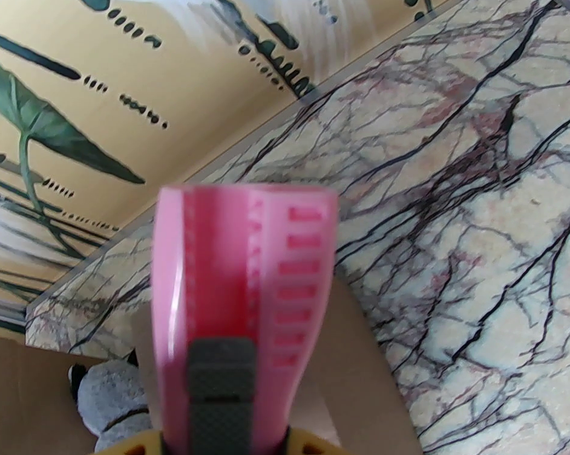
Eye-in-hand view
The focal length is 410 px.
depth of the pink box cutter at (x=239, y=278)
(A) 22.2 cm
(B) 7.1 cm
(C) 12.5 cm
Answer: (B) 7.1 cm
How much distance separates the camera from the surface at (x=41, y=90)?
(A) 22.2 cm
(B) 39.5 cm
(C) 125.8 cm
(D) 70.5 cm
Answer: (B) 39.5 cm
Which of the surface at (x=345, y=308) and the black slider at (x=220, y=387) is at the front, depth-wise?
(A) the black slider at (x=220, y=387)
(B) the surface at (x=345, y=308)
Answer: (A) the black slider at (x=220, y=387)
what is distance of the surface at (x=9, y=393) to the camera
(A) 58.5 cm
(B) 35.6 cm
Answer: (B) 35.6 cm
